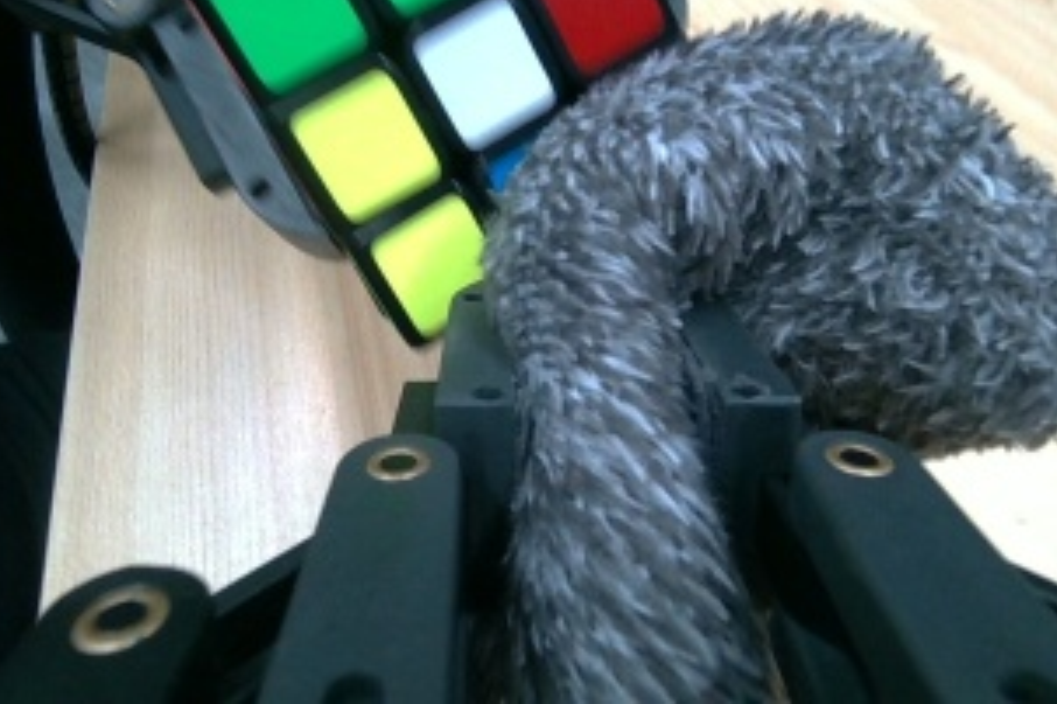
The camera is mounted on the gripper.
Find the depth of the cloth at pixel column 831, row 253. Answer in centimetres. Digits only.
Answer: 7.9
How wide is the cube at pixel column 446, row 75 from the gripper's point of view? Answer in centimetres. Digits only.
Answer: 1.8
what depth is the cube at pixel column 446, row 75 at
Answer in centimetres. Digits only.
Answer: 12.5
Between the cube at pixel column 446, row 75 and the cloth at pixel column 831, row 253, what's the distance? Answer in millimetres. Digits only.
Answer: 70
